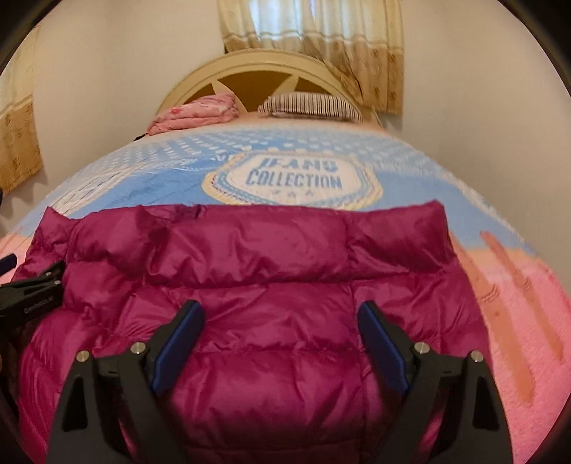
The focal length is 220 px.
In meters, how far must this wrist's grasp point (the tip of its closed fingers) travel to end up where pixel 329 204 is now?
0.23

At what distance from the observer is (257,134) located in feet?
2.42

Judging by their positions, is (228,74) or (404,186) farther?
(228,74)

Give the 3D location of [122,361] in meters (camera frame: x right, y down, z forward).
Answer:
(-0.056, 0.042, 0.055)

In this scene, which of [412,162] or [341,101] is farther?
[341,101]

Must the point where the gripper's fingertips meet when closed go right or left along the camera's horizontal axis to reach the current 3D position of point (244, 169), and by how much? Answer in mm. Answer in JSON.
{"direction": "left", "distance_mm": 75}

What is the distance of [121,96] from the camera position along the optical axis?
1.29 meters

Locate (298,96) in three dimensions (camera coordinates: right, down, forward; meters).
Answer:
(0.115, -0.919, 1.142)

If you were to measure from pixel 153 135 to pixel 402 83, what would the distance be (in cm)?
180.7

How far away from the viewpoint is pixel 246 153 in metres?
0.53

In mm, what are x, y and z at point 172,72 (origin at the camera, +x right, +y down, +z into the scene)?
(-882, -1398, 1218)

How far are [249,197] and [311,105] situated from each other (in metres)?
1.13

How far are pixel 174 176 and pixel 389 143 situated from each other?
0.79 m

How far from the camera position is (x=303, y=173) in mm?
417

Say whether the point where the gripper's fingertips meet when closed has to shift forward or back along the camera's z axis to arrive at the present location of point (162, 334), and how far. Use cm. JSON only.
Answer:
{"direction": "back", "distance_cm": 5.4}

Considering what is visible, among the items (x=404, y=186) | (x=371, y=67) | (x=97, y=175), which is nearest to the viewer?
(x=404, y=186)

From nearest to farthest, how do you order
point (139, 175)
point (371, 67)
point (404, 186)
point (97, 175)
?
point (404, 186) → point (139, 175) → point (97, 175) → point (371, 67)

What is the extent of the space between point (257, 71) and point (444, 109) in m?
1.54

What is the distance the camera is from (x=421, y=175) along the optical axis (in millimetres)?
468

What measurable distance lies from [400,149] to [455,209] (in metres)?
0.47

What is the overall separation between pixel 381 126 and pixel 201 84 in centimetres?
140.2

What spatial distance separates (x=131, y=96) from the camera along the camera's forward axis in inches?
51.57

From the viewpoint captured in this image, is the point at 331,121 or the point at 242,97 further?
the point at 242,97

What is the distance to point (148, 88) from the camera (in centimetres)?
128.3

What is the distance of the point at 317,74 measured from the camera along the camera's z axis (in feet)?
3.95

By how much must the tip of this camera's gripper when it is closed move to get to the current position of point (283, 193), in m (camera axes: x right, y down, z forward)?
(0.004, -0.118, 0.220)

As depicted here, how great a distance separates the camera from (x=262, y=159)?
48.7cm
